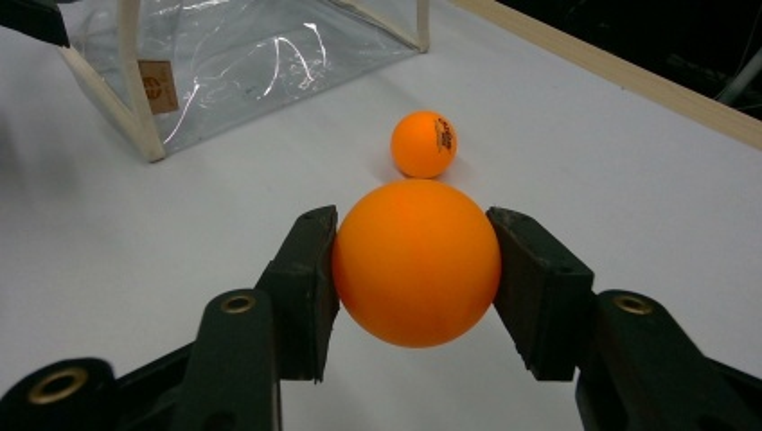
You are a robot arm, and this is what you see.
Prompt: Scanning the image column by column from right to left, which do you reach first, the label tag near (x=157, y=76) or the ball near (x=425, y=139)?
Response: The ball

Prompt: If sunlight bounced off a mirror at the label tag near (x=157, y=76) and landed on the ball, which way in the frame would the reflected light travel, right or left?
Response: Right

